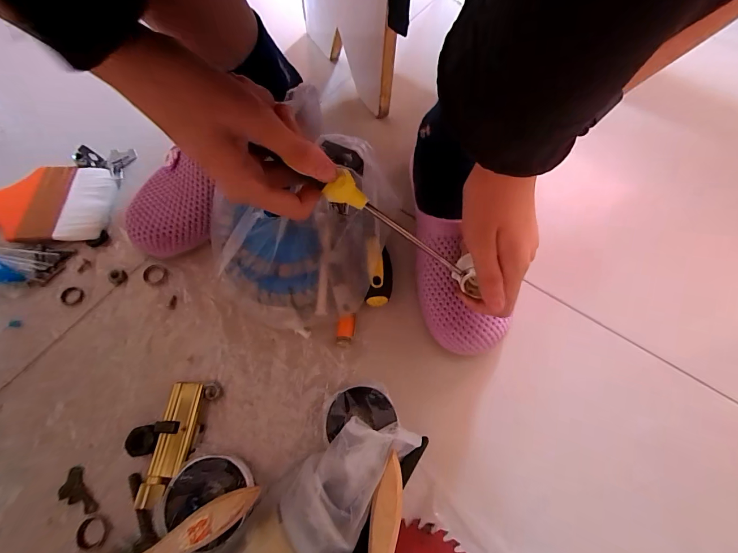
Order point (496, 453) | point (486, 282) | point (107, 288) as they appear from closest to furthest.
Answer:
point (486, 282) < point (496, 453) < point (107, 288)

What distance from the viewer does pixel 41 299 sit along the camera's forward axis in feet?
1.057

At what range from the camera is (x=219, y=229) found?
306mm

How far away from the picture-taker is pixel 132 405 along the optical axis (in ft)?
0.942

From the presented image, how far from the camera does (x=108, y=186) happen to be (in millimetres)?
375

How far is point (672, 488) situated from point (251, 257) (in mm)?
411

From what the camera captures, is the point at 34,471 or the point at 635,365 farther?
the point at 635,365

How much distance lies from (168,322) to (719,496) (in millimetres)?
507

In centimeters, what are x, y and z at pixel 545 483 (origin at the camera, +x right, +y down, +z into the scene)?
(14.9, 17.5, 28.6)

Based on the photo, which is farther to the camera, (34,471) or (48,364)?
(48,364)

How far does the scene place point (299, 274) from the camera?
31.4 cm

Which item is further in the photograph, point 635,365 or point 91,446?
point 635,365

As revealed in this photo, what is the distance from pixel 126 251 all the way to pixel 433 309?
1.048 ft

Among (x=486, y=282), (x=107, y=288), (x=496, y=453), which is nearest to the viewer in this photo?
(x=486, y=282)

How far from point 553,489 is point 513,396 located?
77 mm

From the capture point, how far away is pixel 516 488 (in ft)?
0.922

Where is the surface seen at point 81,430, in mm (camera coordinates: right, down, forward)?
(-234, 125, 276)

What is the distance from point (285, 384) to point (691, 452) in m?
0.368

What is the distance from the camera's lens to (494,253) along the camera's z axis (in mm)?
255

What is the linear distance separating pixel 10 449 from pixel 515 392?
0.421 m

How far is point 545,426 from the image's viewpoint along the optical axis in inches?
12.08

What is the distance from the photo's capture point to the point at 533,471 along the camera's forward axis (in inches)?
11.38

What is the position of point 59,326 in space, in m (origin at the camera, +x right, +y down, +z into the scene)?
(-0.287, 0.046, 0.314)
